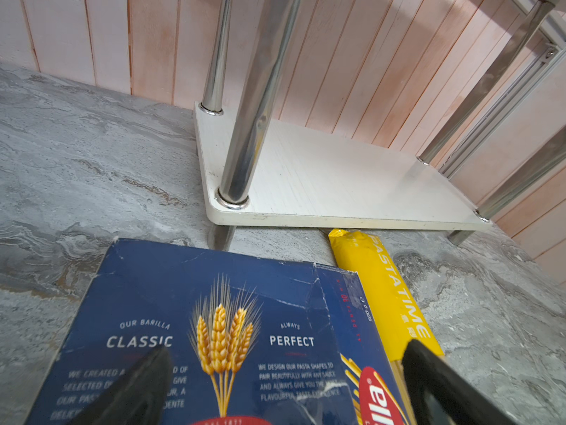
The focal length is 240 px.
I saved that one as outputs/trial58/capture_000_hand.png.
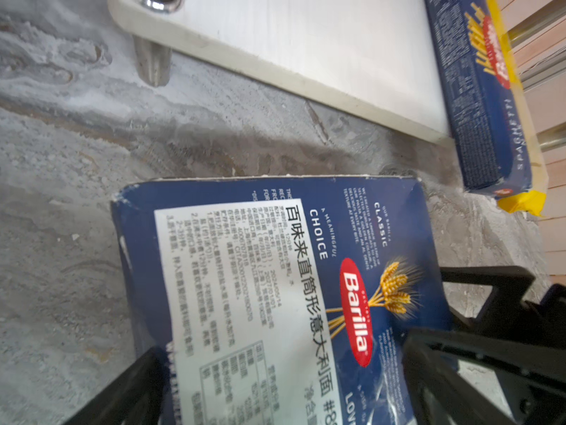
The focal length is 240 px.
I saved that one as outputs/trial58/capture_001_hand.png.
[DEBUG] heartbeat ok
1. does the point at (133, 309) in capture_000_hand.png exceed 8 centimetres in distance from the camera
Yep.
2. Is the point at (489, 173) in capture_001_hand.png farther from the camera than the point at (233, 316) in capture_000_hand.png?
Yep.
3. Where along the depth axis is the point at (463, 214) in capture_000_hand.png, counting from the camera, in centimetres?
About 37.9 centimetres.
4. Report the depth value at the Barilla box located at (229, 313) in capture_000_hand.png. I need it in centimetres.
About 13.5 centimetres.
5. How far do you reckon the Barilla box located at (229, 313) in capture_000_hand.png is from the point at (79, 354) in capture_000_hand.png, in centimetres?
About 6.6 centimetres.
